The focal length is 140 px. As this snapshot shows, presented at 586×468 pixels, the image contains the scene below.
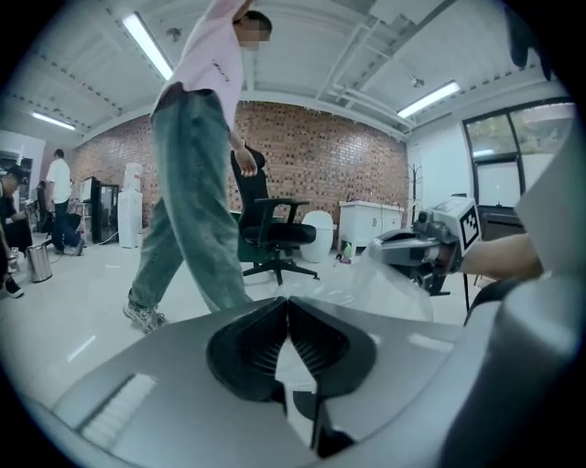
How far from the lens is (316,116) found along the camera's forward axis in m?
1.96

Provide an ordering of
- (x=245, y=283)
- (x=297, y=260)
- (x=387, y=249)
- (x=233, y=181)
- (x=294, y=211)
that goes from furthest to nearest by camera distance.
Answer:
(x=233, y=181), (x=297, y=260), (x=294, y=211), (x=245, y=283), (x=387, y=249)

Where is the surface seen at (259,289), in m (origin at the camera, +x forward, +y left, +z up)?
(0.968, 0.209, -0.416)

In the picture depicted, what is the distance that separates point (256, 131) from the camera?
6.041 ft

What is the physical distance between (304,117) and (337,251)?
2.33 m

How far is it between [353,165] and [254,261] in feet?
7.53

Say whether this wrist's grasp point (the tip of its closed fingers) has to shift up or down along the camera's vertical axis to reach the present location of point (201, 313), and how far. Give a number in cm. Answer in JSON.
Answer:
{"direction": "down", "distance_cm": 39.3}

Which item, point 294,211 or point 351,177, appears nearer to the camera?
point 294,211

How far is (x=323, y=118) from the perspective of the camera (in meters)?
1.99

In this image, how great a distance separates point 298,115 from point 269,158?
0.97 meters

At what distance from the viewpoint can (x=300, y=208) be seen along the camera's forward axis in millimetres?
2129

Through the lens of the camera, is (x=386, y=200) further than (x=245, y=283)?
Yes

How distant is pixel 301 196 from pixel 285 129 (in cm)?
113.4

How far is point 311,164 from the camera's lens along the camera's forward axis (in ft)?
6.79

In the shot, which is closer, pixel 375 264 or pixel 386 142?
pixel 375 264

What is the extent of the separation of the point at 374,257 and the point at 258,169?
4.187 ft

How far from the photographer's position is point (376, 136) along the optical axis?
7.306 ft

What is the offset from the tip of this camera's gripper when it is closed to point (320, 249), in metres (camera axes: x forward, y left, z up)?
(1.466, -0.363, -0.133)

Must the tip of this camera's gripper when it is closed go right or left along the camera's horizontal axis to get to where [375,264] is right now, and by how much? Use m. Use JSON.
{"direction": "right", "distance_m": 0.121}

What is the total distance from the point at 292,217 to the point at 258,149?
53.38 inches

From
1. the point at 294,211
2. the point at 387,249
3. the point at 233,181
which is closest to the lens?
the point at 387,249

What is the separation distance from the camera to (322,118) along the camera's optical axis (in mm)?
1986

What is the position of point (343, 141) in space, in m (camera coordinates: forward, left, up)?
(2.110, -0.997, 1.648)

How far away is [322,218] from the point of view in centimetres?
176.3

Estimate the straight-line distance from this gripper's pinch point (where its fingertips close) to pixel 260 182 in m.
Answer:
1.23

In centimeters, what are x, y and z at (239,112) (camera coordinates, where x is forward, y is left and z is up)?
(173.9, 77.9, 193.8)

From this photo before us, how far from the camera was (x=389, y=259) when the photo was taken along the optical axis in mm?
172
